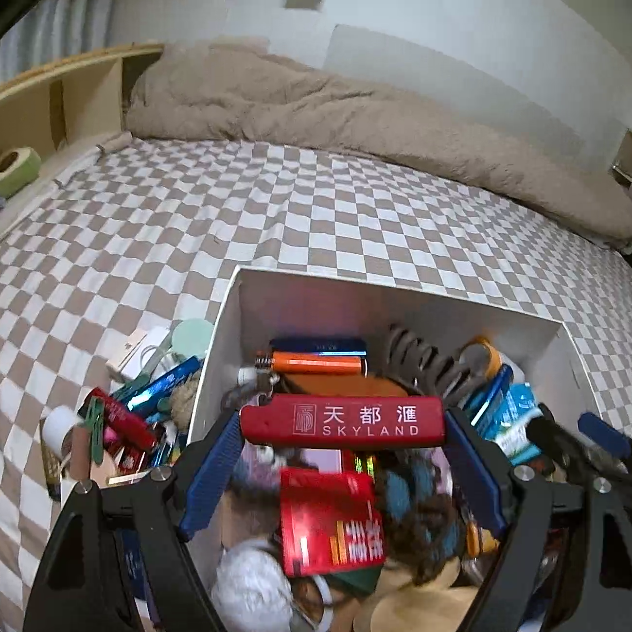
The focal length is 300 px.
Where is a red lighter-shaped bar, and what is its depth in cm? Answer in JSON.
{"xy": [292, 420], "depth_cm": 10.7}
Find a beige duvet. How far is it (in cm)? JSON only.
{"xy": [216, 91], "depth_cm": 53.1}
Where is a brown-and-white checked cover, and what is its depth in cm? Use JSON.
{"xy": [143, 242], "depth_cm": 34.4}
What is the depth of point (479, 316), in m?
0.236
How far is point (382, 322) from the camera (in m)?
0.239
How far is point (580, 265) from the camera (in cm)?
63.3
